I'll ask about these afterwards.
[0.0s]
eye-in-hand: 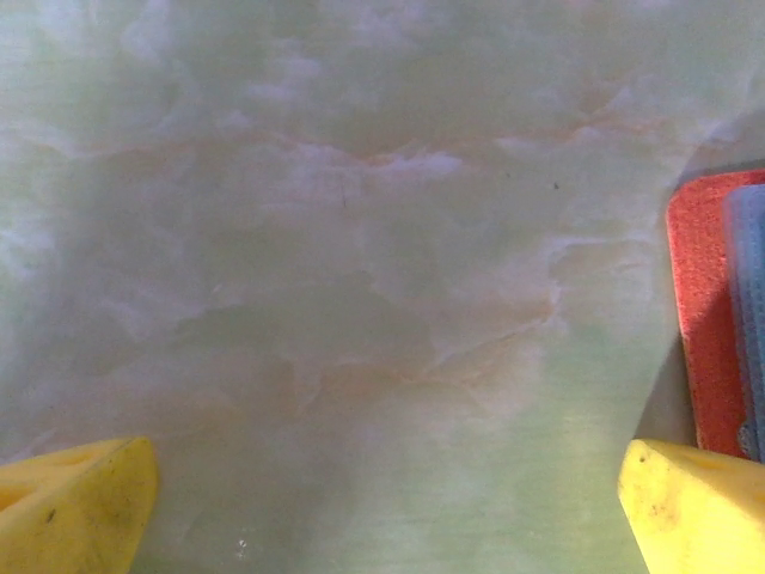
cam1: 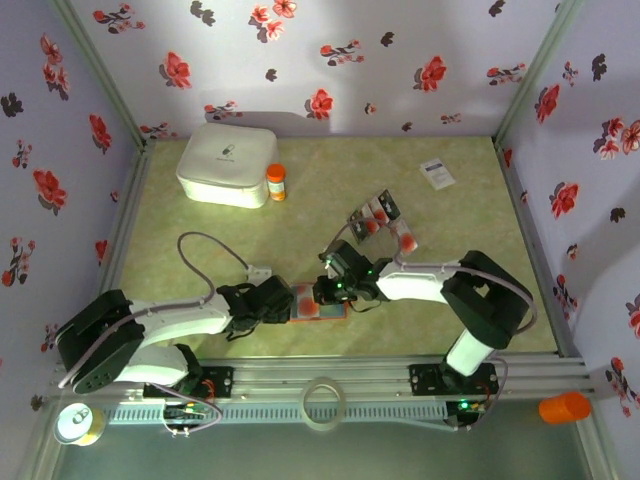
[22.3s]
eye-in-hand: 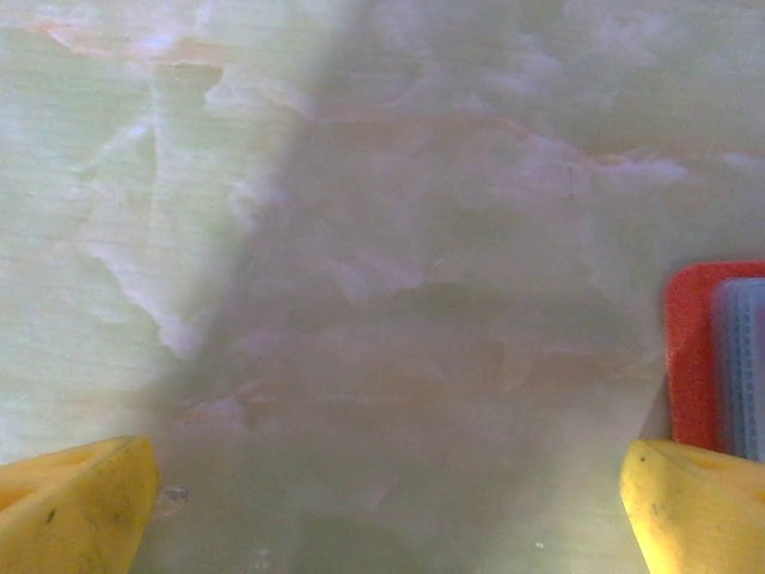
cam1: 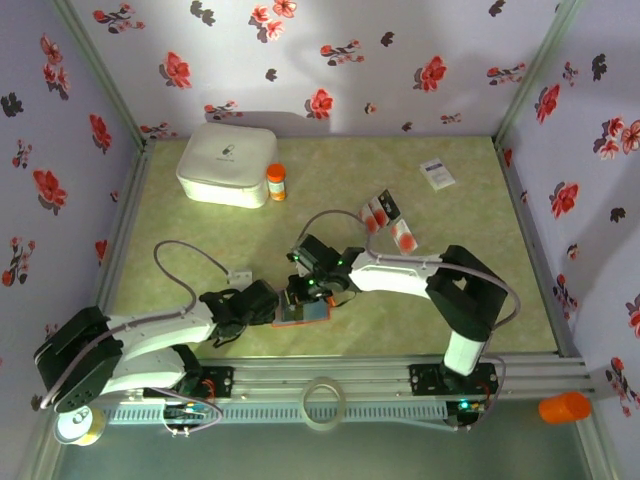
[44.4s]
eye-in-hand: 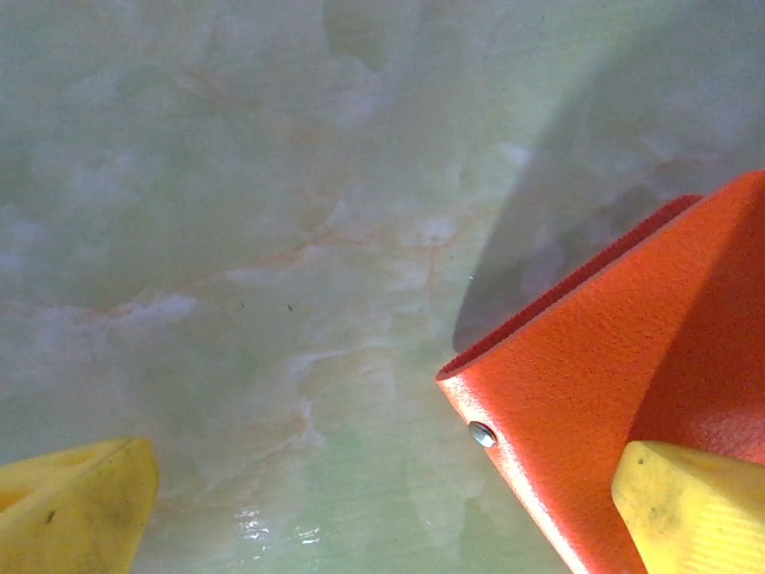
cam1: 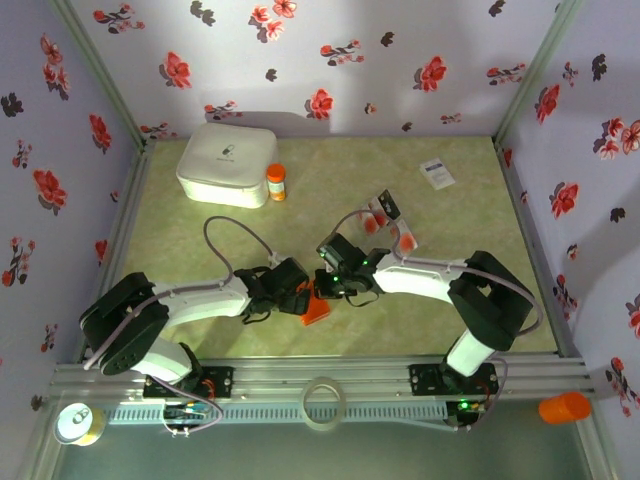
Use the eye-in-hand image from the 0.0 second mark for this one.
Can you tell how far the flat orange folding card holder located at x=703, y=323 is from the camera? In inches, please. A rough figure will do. approximately 4 in
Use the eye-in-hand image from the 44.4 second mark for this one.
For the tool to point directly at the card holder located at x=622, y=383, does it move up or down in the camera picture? up
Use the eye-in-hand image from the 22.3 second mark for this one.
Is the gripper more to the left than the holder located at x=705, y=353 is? yes
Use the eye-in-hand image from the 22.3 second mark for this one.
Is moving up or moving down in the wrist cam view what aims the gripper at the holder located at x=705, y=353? up
